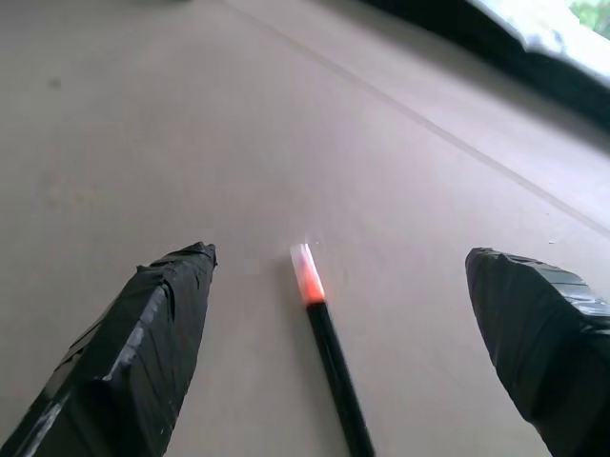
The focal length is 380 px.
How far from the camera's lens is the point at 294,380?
166 millimetres

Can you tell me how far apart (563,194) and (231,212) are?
1.062 ft

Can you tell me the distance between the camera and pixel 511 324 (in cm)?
7.9

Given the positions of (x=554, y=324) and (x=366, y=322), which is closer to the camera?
(x=554, y=324)

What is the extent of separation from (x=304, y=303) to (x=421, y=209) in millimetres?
133

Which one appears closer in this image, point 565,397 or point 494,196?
point 565,397

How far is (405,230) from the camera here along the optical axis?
0.257 m

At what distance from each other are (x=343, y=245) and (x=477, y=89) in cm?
28.4

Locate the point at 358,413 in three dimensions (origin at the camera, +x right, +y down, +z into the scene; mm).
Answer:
(26, 82, 165)

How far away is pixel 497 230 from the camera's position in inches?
11.66

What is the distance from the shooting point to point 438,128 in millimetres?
339

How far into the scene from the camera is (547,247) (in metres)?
0.306

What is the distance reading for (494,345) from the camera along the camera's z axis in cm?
8.6

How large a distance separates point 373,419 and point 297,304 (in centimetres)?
6.3

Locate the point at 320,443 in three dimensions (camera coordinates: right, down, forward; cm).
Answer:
(0.9, 8.9, 15.4)

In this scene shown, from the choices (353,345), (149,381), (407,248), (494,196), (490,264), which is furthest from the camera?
(494,196)

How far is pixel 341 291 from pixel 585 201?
302mm

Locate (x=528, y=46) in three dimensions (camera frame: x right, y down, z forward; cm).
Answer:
(24.1, -19.2, 39.0)

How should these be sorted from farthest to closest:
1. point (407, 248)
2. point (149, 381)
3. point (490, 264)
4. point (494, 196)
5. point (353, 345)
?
point (494, 196)
point (407, 248)
point (353, 345)
point (490, 264)
point (149, 381)

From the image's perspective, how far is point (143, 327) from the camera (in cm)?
6.2

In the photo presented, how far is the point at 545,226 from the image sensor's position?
32.0 centimetres

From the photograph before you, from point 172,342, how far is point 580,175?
44.0cm

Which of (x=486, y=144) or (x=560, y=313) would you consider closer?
(x=560, y=313)
